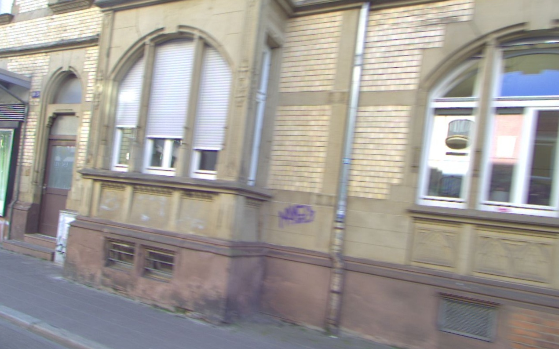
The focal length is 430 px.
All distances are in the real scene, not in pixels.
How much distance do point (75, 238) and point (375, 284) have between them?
4.83 m

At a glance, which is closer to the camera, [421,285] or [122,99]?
[421,285]

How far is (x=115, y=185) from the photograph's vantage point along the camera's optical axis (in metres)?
6.91

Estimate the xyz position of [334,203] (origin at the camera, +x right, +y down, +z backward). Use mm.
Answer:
(763, 408, -6275)

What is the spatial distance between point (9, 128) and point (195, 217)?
673cm

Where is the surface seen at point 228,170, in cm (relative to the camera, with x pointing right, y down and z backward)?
(-71, -5, -594)

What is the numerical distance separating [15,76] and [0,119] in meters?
1.69

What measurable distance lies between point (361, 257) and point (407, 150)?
1.53 m

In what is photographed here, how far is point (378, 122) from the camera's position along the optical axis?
6.30 m

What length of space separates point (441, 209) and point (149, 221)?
415 cm

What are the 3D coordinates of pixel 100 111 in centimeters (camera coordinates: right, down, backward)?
(-303, -103, -722)

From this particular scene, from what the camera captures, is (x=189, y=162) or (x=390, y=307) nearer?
(x=390, y=307)

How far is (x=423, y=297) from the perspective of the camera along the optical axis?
5.61 metres

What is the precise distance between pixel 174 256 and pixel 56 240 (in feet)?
15.1

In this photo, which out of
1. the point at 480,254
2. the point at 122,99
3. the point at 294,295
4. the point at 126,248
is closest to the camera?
the point at 480,254

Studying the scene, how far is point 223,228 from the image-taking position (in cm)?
585

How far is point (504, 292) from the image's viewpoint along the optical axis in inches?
208

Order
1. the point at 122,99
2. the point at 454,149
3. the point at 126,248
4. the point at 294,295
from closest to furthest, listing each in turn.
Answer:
the point at 294,295 < the point at 126,248 < the point at 122,99 < the point at 454,149

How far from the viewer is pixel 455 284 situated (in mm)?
5541

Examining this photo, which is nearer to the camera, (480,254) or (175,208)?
(480,254)

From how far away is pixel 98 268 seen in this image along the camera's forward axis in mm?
6638

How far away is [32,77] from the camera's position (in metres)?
10.0

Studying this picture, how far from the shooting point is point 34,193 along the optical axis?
9.52m
